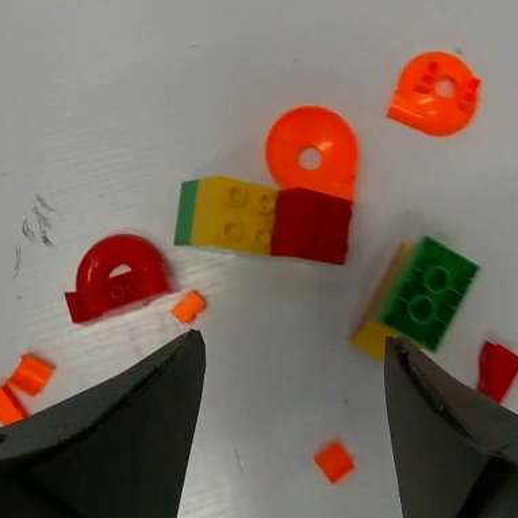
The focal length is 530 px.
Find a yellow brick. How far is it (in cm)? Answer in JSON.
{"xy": [236, 211], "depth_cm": 23.7}
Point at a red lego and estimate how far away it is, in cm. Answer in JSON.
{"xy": [313, 221], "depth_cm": 24.3}
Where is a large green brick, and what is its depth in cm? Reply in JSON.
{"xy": [433, 281], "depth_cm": 25.6}
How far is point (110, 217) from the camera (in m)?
0.27
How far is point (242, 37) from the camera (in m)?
0.28
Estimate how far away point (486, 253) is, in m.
0.30
